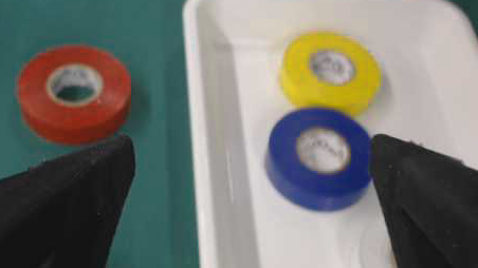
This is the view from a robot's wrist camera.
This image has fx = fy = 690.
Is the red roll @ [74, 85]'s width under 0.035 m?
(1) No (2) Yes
1

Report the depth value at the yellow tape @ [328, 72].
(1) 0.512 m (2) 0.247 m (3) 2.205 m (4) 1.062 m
1

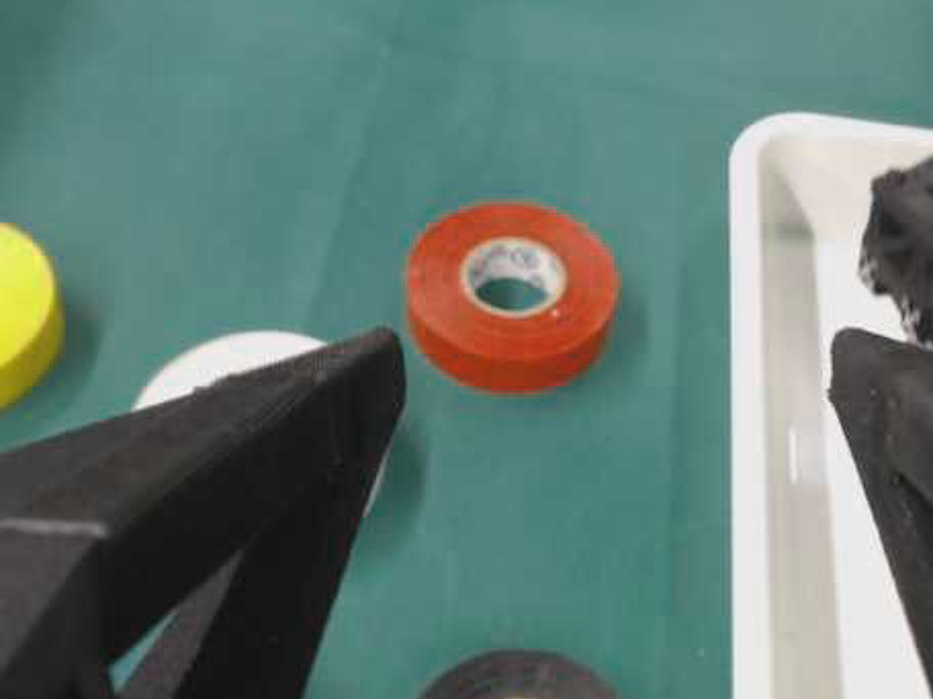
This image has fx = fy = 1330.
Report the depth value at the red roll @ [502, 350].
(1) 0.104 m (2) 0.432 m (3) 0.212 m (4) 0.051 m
2

